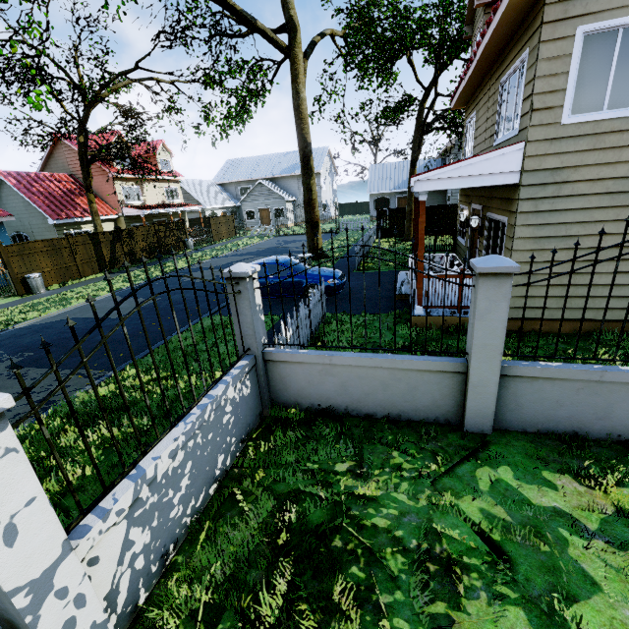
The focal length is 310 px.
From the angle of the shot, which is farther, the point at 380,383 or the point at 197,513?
the point at 380,383

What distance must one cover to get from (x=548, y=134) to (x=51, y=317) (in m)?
16.1

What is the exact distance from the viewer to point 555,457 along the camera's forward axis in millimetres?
3822

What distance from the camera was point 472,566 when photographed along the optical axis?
2.82m

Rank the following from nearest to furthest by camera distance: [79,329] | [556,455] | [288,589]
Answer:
1. [288,589]
2. [556,455]
3. [79,329]

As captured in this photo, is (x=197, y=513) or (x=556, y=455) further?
(x=556, y=455)

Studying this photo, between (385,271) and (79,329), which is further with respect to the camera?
(385,271)

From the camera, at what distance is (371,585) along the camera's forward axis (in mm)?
2766

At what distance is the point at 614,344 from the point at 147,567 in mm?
8248

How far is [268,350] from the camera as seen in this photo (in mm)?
4957

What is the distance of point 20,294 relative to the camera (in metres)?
15.5

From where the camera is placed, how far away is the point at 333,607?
8.59ft

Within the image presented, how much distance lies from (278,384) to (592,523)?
397 cm

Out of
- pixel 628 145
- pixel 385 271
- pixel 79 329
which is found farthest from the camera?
pixel 385 271

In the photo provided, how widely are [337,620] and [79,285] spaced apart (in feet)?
64.2

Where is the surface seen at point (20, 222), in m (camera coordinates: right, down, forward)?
(-20.74, -6.47, 22.16)

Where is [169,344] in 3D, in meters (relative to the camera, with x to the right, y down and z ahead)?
(-3.83, 0.79, 8.30)

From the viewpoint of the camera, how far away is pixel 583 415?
397 centimetres

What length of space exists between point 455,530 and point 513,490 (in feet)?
2.86

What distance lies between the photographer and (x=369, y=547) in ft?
10.0

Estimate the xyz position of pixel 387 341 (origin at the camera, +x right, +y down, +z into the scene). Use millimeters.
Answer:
(1690, 624, 7258)

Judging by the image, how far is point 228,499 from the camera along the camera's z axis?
3.79 metres

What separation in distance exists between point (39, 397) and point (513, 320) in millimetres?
10373
